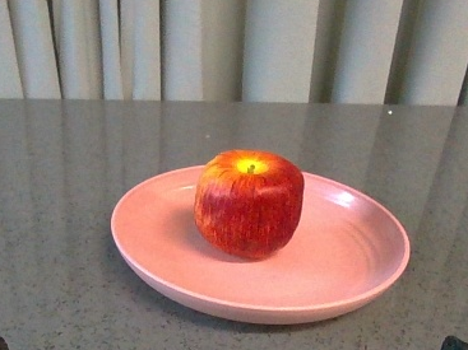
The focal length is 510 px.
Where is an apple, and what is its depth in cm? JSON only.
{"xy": [249, 203], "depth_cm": 30.7}
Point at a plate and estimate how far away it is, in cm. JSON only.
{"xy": [343, 262], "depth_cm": 34.1}
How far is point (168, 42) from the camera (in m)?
0.685
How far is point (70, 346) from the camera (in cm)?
27.5
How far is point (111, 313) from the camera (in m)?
0.301
